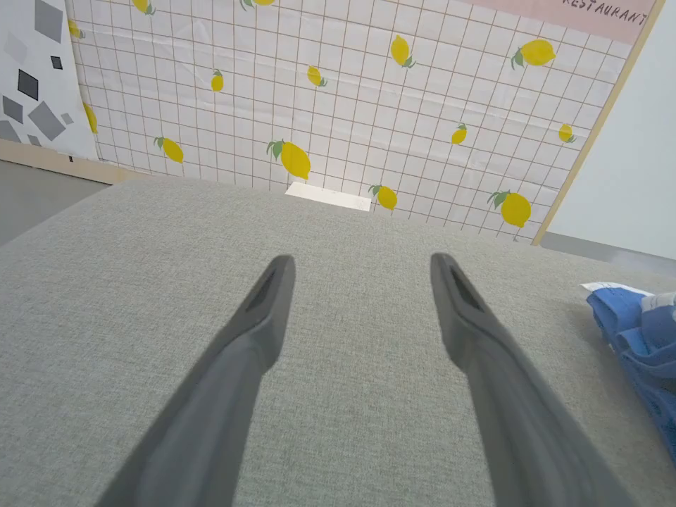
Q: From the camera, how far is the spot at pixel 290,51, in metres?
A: The depth is 0.74 metres.
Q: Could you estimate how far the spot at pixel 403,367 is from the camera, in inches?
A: Roughly 9 inches from the viewpoint.
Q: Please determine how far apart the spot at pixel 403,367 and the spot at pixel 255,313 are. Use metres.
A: They're about 0.16 metres apart.
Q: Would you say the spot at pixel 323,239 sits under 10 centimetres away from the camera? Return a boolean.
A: False
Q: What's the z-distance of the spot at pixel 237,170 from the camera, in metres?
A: About 0.94 metres.
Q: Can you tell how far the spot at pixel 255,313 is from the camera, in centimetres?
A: Estimated at 9 centimetres.
